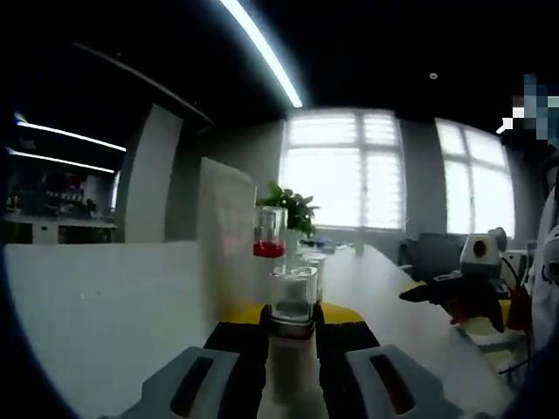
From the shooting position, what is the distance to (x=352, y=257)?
34.75 inches

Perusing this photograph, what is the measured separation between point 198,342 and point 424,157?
9.160 feet

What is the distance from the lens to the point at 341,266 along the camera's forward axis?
0.661 metres

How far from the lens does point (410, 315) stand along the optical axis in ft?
0.757

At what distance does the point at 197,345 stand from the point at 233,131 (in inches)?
126.55

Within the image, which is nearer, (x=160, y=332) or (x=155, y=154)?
(x=160, y=332)

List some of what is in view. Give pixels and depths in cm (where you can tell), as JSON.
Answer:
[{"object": "big bright windows", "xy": [342, 169]}, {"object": "white table", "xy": [105, 323]}, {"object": "red band", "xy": [269, 250]}, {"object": "clear cap", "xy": [293, 301]}, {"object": "green plant", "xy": [293, 206], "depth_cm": 94.5}]

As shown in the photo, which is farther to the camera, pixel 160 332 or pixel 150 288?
pixel 150 288

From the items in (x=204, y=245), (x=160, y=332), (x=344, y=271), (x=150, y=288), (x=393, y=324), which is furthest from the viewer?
(x=344, y=271)

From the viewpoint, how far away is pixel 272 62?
137.3 centimetres

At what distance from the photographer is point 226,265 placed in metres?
0.112

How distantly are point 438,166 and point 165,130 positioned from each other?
3.974 meters

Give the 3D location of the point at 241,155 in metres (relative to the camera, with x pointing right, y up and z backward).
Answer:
(-0.726, 1.006, -2.708)

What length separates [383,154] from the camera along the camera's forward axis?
2.148 m

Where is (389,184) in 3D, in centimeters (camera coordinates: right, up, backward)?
(132.2, 46.2, -211.4)

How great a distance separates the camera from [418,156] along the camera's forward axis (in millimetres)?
1934

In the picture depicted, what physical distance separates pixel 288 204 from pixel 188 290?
0.707 metres

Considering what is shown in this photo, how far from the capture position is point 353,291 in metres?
0.383
